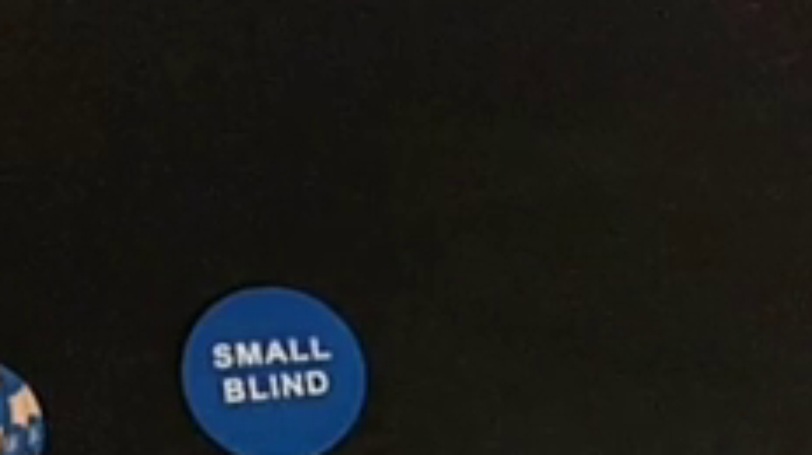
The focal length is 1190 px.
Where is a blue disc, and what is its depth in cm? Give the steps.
Location: (271, 362)
Edge pixels: (183, 376), (365, 376)
Size in pixels = 365 - 183 = 182 px
Physical size ~ 4.8 cm
Distance from the camera = focal length * physical size / size in pixels = 1190 * 4.8 / 182 = 31.4 cm
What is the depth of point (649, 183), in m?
0.364
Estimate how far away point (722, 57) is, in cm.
39.2
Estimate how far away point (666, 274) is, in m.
0.353
